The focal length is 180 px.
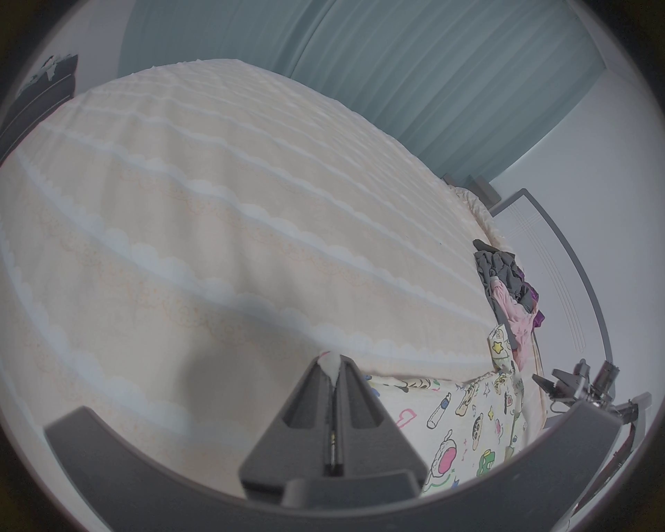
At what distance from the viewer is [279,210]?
0.519ft

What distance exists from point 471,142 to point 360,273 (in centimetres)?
157.8

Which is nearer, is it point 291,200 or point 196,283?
point 196,283

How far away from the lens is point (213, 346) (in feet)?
0.275

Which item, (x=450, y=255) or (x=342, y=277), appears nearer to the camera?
(x=342, y=277)

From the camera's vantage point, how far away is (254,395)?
8.1cm

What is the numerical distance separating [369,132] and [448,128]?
2.795ft

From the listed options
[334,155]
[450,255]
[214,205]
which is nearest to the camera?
[214,205]

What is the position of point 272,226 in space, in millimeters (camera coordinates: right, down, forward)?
(-50, -33, 145)

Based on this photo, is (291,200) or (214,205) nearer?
(214,205)

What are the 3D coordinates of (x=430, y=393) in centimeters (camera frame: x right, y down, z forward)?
(8.6, 11.1, 12.3)

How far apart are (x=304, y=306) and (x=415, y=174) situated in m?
0.659

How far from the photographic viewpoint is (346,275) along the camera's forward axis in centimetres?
16.1

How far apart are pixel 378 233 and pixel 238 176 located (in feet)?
0.565

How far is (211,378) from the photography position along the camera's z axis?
0.075 meters

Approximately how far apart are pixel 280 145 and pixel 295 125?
0.113m

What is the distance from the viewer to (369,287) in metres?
0.168

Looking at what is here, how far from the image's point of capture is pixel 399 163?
20.50 inches

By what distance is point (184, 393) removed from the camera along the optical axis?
0.064 meters

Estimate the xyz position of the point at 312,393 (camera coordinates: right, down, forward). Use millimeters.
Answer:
(-8, 50, 62)

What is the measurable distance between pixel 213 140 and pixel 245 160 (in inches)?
2.09

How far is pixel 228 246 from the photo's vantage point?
117 millimetres

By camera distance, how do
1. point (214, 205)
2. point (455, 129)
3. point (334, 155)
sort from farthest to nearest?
point (455, 129) → point (334, 155) → point (214, 205)
